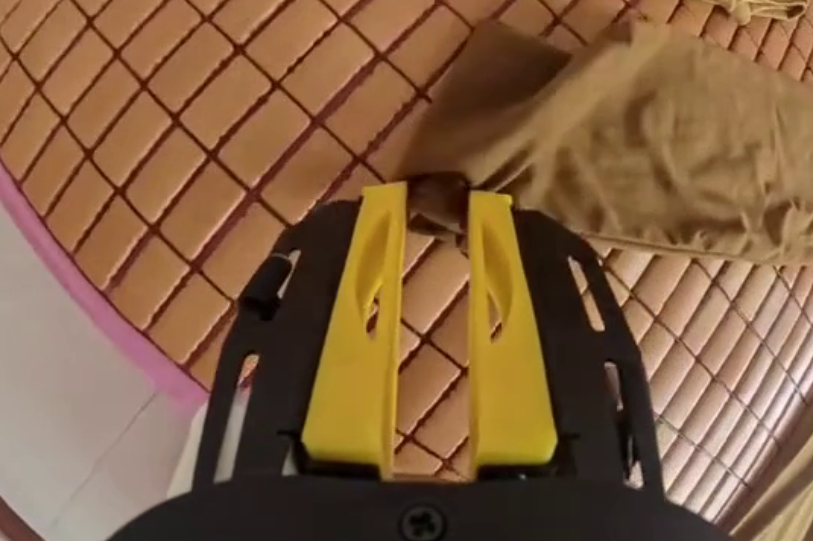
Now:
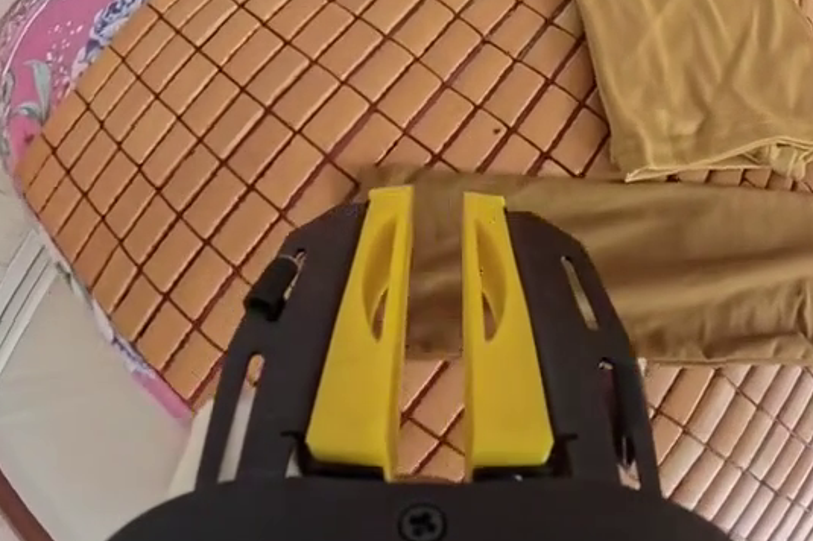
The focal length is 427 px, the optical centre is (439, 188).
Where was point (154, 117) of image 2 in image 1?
out of view
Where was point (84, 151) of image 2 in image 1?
out of view
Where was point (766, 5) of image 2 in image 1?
out of view
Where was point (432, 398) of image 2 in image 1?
[286, 172]
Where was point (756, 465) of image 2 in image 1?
[689, 335]
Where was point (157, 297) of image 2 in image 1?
[5, 58]
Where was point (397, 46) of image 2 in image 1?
out of view
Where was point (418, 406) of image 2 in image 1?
[268, 181]
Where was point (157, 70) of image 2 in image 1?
out of view
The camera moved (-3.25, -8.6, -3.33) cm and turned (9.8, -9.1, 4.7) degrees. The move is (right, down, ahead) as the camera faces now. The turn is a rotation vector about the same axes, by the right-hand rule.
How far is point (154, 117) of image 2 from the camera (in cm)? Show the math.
In image 1: out of view, so can't triangulate
Depth by eye ≈ 24.3 cm
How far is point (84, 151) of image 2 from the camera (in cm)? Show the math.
In image 1: out of view, so can't triangulate
Depth by eye ≈ 23.6 cm
